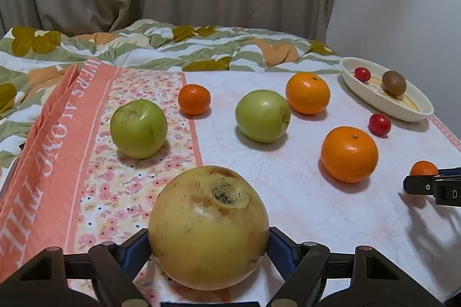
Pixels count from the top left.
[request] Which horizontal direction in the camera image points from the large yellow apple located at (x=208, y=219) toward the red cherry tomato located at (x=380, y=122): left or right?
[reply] right
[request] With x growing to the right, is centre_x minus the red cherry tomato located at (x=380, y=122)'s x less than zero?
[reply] yes
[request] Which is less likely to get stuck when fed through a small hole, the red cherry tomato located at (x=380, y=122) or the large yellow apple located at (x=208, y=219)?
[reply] the red cherry tomato
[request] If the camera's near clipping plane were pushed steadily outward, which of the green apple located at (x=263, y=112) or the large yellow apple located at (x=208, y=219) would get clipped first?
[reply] the large yellow apple
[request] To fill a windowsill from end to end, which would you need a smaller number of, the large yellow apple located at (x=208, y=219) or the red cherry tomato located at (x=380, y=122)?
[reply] the large yellow apple
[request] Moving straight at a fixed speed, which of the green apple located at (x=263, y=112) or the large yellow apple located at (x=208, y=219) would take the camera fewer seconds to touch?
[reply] the large yellow apple
